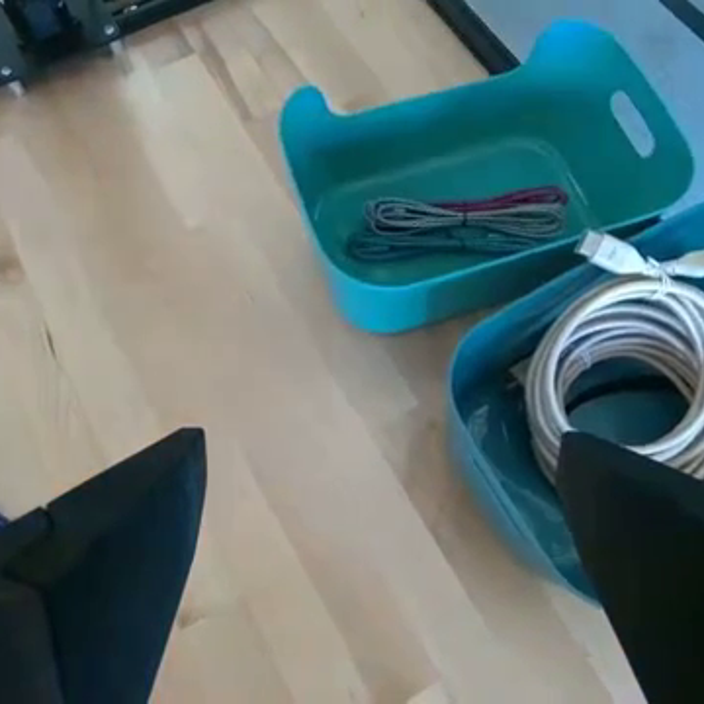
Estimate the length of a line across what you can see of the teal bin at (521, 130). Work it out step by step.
Actual span ≈ 29.2 cm
Edge pixels: (308, 221), (672, 120)
Span in the image = √((672 - 308)² + (221 - 120)²) = 378 px
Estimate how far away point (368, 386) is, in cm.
50.6
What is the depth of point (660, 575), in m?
0.08
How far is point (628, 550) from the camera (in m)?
0.09
